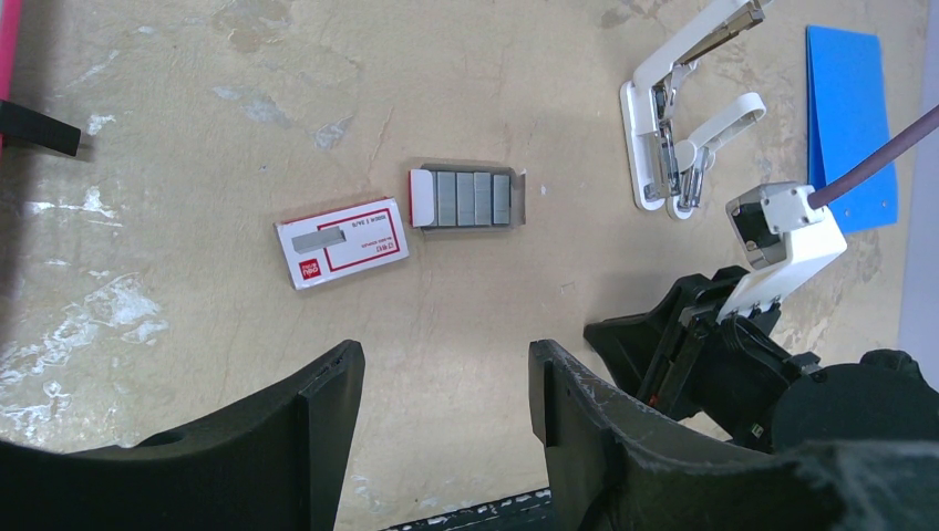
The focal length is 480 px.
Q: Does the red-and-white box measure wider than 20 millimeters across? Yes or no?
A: yes
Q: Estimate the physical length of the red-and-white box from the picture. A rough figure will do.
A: 67 millimeters
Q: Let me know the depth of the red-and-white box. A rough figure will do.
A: 269 millimeters
